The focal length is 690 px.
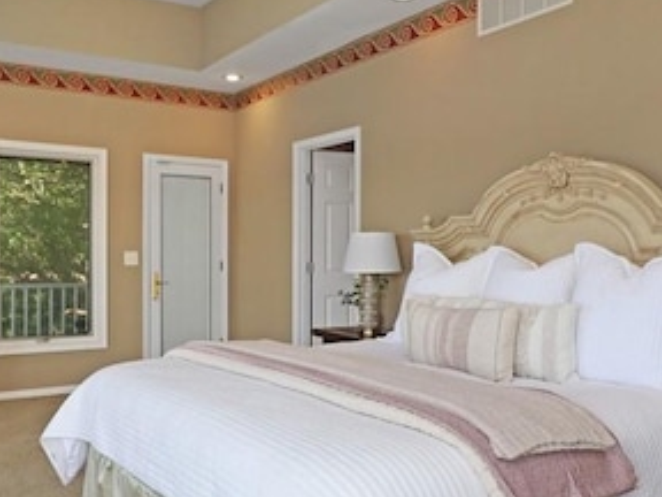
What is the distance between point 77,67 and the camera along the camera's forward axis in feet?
18.6

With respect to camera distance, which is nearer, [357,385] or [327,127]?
[357,385]

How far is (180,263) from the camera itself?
6.33m

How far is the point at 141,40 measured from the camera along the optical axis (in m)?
5.43

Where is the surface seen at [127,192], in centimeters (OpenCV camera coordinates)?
(-177, -48, 601)

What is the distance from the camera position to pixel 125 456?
8.11 ft

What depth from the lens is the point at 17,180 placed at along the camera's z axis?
5695 mm

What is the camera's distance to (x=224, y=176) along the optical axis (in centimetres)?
645

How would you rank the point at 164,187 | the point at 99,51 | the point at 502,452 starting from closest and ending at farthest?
the point at 502,452, the point at 99,51, the point at 164,187

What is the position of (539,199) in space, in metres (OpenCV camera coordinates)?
(1.06, -0.25, 3.57)

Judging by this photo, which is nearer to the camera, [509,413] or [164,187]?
[509,413]

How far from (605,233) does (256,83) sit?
3.73 meters

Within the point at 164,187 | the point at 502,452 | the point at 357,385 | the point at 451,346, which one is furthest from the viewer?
the point at 164,187

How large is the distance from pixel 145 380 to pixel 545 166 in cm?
220

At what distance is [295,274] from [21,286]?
2284 mm

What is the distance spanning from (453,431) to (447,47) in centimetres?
303

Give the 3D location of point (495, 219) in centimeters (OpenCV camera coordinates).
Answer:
(89, -15, 379)

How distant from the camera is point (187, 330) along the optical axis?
6.39 m

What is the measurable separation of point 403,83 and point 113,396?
286 centimetres

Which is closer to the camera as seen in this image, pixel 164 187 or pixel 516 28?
pixel 516 28

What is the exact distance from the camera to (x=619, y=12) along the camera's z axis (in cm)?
333

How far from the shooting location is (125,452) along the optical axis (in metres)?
2.48

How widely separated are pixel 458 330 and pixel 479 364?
0.18 metres
